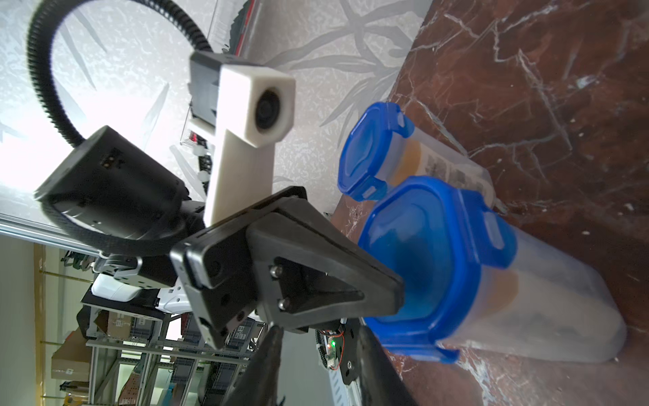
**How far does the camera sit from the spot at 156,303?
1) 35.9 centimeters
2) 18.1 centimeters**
1) 35.9 centimeters

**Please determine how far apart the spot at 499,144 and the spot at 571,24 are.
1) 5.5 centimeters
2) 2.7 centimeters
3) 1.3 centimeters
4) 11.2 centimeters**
4) 11.2 centimeters

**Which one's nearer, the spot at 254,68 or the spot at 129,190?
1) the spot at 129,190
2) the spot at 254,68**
2) the spot at 254,68

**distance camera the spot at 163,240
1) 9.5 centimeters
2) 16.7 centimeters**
2) 16.7 centimeters

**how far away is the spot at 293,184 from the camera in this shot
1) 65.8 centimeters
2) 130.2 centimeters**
1) 65.8 centimeters

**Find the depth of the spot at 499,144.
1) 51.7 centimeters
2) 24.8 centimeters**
2) 24.8 centimeters

